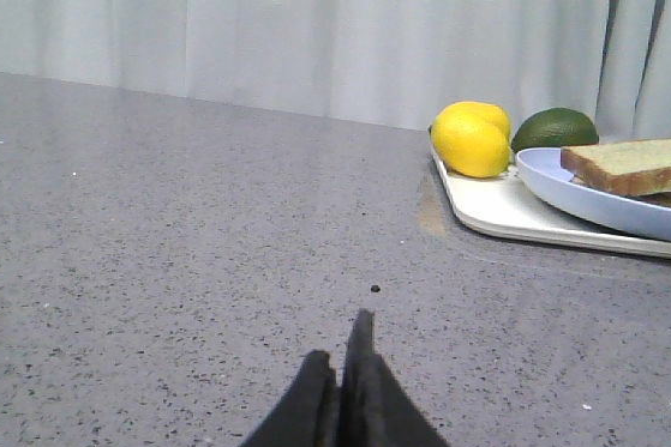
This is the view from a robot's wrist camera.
Width-wise, the yellow lemon at pixel (473, 146) comes in at 5.5 cm.
